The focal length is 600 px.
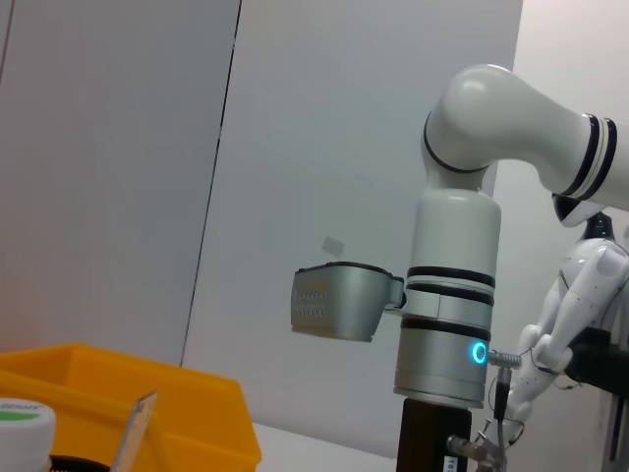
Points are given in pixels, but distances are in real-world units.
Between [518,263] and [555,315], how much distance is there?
31.6 centimetres

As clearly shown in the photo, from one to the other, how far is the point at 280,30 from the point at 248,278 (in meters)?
0.360

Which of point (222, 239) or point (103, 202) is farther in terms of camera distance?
point (222, 239)

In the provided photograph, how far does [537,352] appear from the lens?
178.9 centimetres

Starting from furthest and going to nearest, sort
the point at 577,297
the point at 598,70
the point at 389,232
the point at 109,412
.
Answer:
the point at 598,70
the point at 577,297
the point at 389,232
the point at 109,412

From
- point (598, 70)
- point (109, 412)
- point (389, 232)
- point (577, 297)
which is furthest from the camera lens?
point (598, 70)

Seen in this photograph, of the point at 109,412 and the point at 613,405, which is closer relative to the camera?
the point at 109,412

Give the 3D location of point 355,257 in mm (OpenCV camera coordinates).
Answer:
(65, 25, 823)

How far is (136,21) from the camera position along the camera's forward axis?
65.6 cm

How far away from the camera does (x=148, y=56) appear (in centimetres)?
68.6

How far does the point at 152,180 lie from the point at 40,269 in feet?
0.643

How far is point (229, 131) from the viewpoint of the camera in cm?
87.4

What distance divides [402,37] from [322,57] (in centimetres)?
11.3

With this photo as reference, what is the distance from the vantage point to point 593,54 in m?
2.162

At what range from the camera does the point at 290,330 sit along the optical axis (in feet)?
2.743

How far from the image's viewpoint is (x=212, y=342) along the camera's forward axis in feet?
2.821

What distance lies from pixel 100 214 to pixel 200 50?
27.8 centimetres

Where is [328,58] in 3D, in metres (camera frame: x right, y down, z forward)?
(0.030, -0.255, 0.848)

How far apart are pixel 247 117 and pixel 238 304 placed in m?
0.271

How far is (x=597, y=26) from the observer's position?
2.161 m

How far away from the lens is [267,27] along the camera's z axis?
0.871 m

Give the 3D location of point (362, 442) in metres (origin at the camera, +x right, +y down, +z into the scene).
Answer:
(0.073, 0.273, 0.804)

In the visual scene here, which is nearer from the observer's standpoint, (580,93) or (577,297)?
(577,297)
